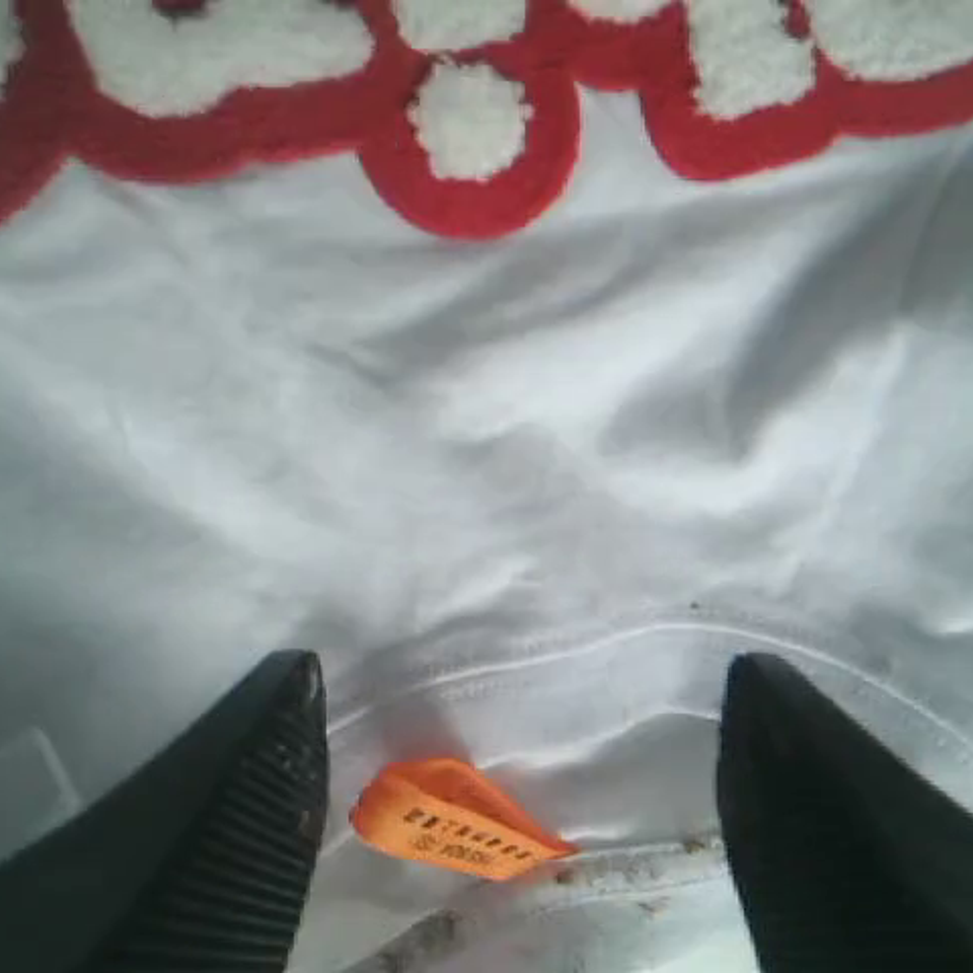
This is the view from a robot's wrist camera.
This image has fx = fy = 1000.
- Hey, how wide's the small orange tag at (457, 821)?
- Around 1.9 centimeters, I'd say.
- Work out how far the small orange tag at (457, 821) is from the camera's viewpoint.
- Depth: 17.1 centimeters.
